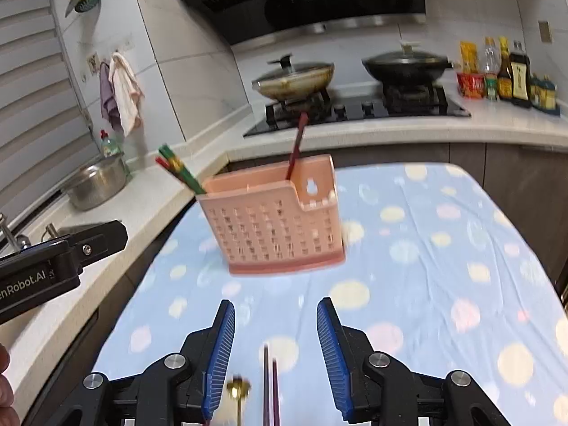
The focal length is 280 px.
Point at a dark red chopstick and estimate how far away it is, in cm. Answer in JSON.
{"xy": [277, 415], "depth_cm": 24.8}
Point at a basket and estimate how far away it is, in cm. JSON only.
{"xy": [272, 224], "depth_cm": 37.4}
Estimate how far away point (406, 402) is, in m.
0.06
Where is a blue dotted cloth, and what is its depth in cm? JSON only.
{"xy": [444, 287], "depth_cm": 31.6}
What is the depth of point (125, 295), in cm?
51.1
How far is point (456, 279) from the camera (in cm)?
31.8
